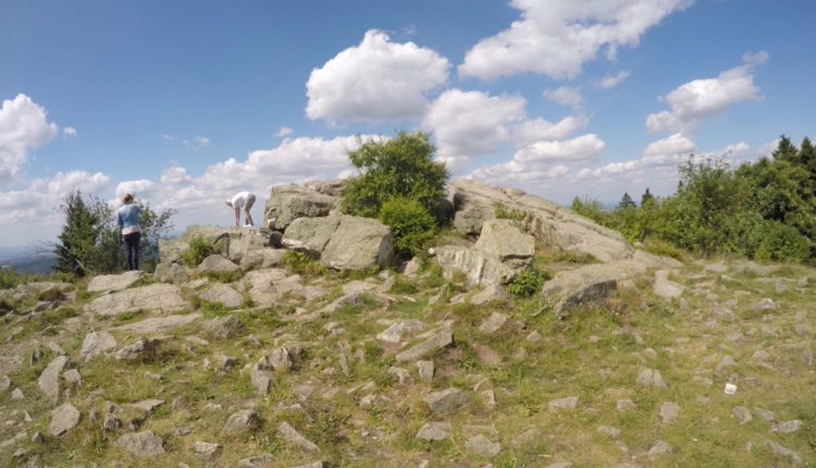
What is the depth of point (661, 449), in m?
6.504
